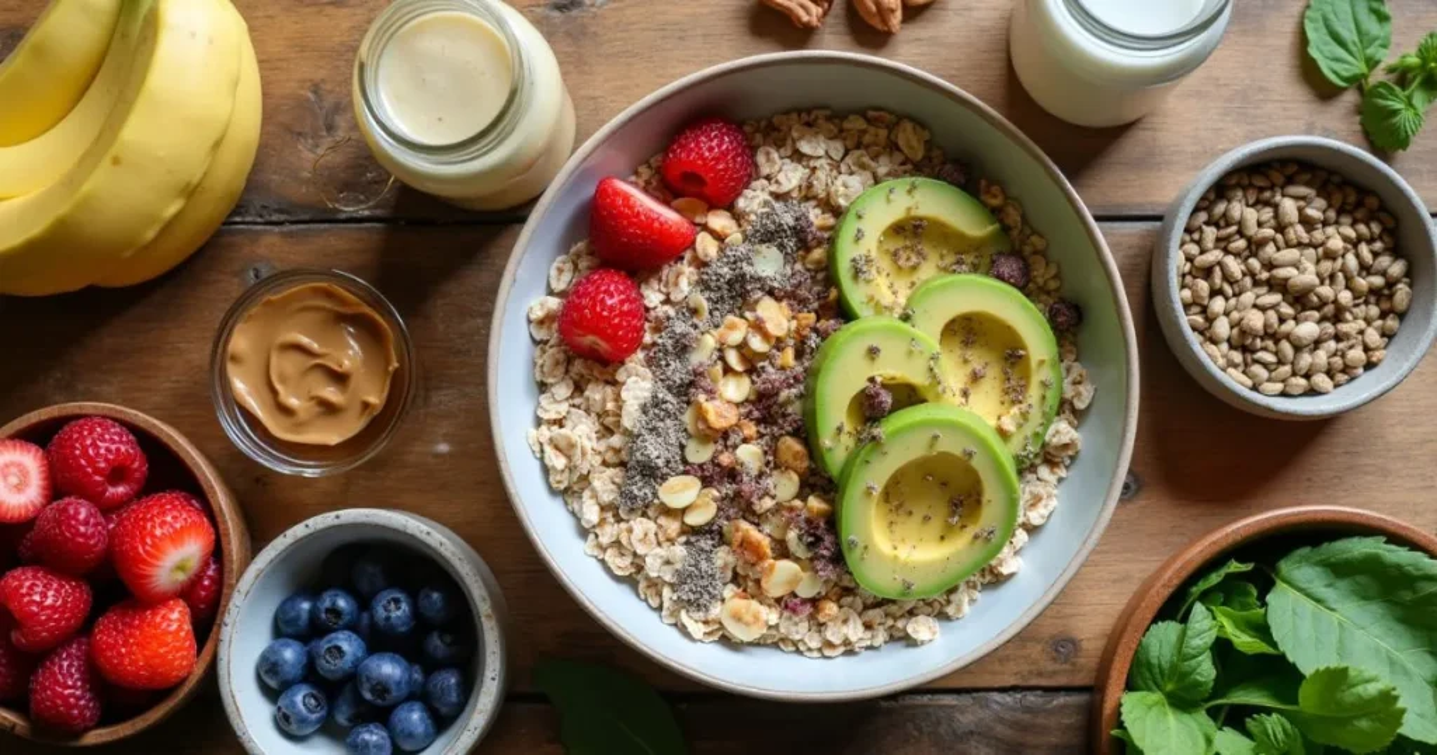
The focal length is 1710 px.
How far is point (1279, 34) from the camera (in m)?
0.574
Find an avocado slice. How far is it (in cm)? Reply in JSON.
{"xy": [925, 503], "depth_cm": 54.1}
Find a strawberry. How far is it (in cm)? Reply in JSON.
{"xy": [636, 228], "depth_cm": 53.6}
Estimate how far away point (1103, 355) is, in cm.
54.3
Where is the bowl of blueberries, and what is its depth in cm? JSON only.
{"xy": [362, 639], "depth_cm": 54.8}
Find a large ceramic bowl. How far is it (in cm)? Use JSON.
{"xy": [954, 138], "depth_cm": 55.5}
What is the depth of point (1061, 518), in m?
0.547
